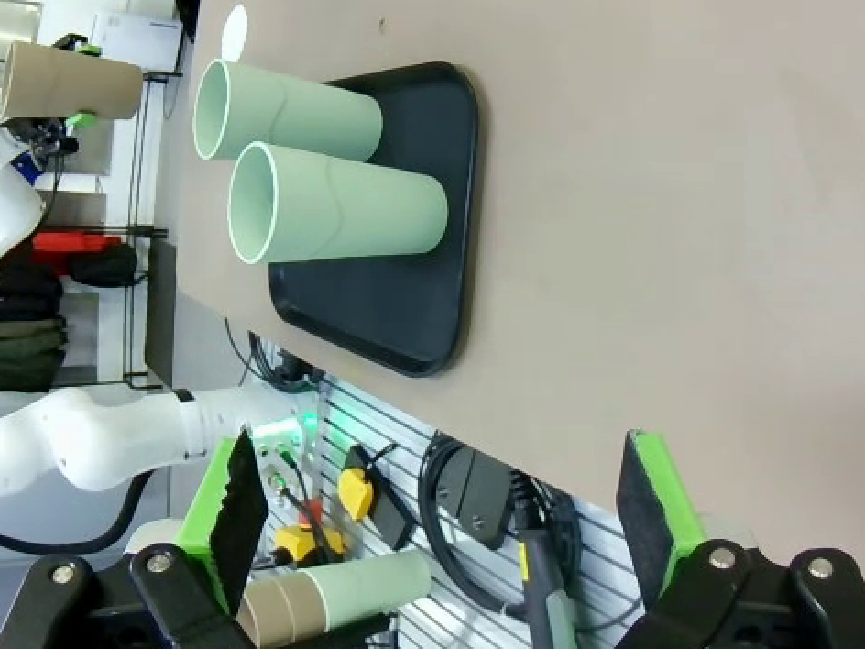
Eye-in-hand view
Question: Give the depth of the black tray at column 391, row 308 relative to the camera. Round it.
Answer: ~24 in.

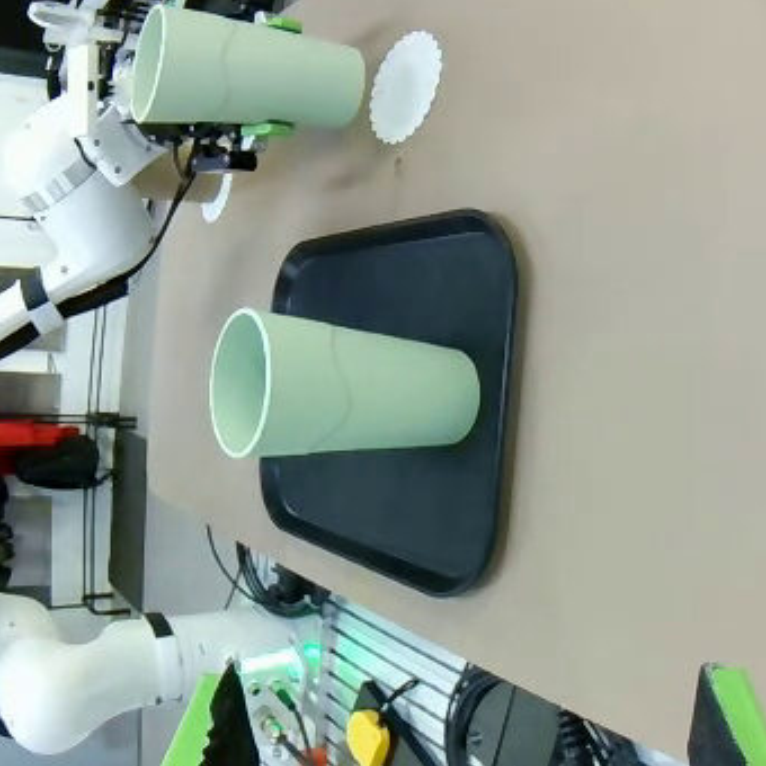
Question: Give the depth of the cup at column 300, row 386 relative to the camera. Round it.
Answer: ~17 in.

